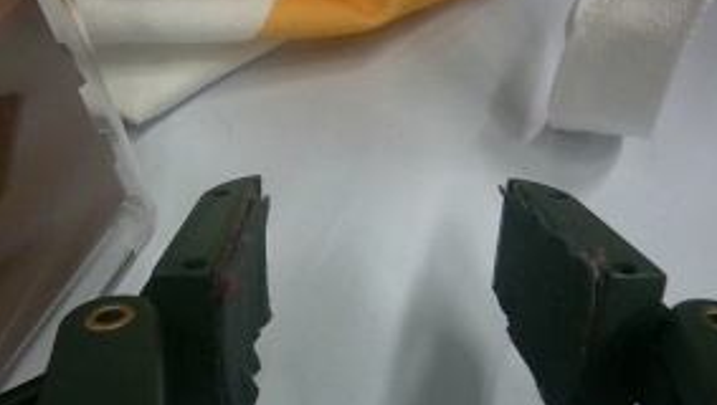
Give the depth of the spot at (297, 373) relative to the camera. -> 11.3 cm
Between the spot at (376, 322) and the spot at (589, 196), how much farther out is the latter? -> 2.5 cm
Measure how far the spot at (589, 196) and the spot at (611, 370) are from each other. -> 8.0 cm
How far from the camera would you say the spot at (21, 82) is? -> 8.5 cm
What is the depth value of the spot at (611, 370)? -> 7.5 cm
